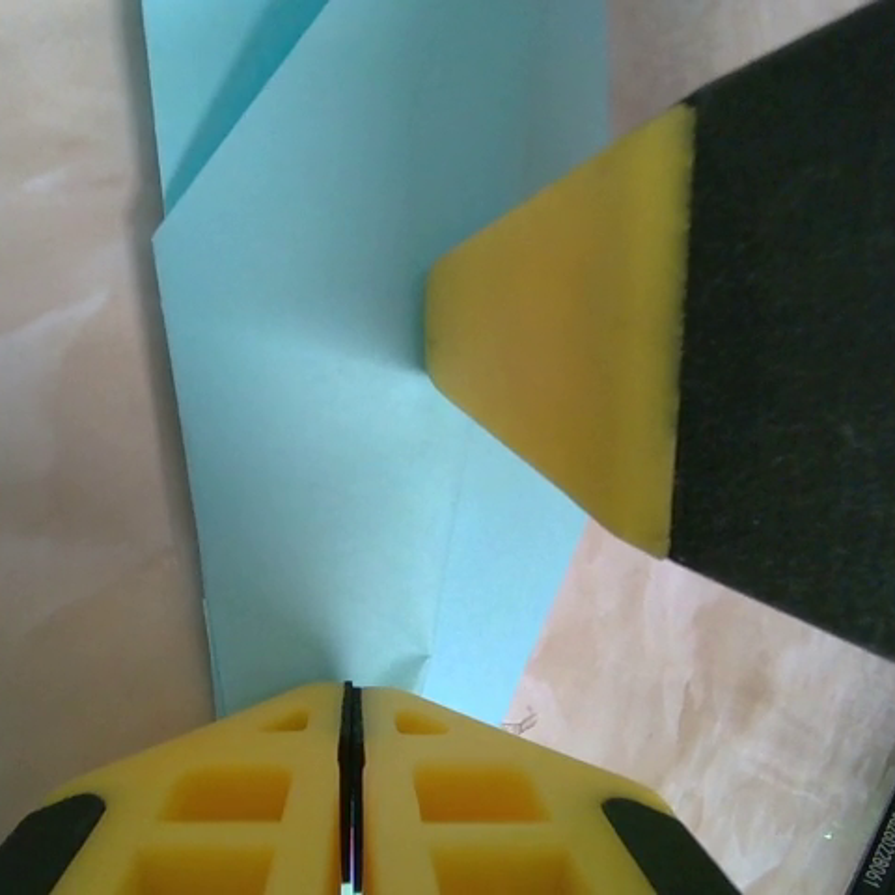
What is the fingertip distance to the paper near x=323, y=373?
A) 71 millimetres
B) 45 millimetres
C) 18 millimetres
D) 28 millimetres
B
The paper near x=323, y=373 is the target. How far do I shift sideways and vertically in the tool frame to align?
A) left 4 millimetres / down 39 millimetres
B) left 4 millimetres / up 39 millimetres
B
